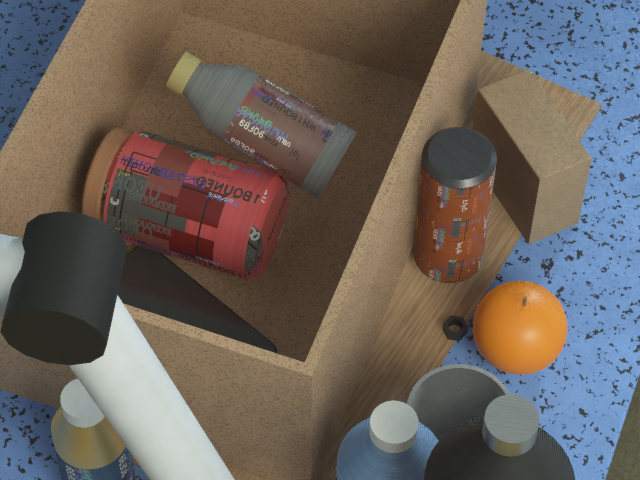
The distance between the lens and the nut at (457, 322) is one hundred forty-seven centimetres.
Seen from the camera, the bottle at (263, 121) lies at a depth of one hundred forty-two centimetres.
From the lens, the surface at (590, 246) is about one hundred fifty-one centimetres away.
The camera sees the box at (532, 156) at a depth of one hundred forty-five centimetres.
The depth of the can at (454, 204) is one hundred forty centimetres.
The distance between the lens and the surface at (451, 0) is one hundred fifty centimetres.
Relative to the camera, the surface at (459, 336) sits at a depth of one hundred forty-six centimetres.
